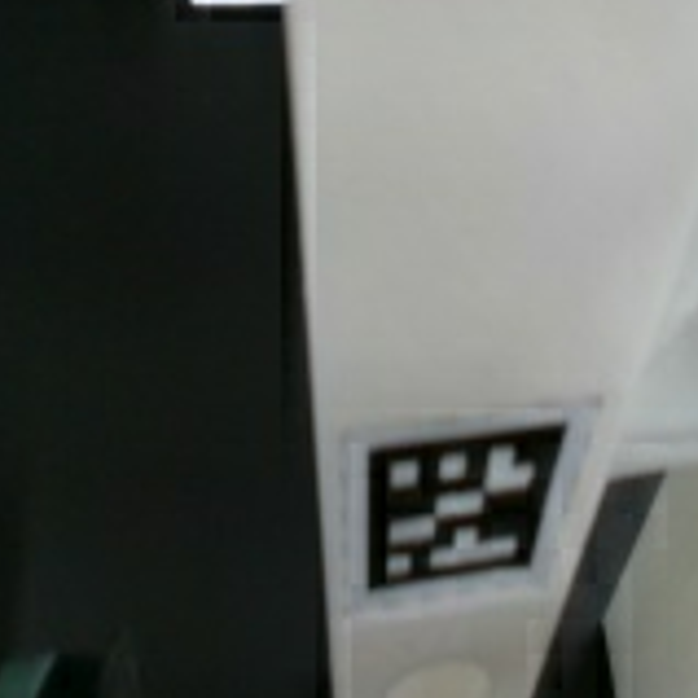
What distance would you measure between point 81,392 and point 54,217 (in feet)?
0.130

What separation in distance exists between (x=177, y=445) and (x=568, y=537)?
142 millimetres

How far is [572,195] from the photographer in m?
0.050

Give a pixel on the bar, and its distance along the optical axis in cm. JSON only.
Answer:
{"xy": [445, 243], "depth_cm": 5.2}

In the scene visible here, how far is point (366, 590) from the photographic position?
0.267 feet

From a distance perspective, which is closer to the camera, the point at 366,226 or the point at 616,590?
the point at 366,226

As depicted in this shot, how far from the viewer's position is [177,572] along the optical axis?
0.617 feet

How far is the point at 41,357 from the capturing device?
21.0 cm

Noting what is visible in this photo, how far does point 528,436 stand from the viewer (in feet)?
0.219

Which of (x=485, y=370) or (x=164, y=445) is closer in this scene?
(x=485, y=370)

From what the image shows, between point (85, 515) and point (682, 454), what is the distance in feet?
0.513

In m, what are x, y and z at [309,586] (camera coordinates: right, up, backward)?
(-0.010, -0.035, -0.186)

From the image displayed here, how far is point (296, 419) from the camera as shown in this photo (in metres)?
0.202

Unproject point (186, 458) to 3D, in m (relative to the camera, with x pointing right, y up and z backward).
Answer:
(-0.045, -0.017, -0.198)

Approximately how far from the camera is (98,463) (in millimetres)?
198

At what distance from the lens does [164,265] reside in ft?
0.720

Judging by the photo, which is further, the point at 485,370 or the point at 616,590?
the point at 616,590

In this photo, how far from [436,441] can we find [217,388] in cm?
14.7
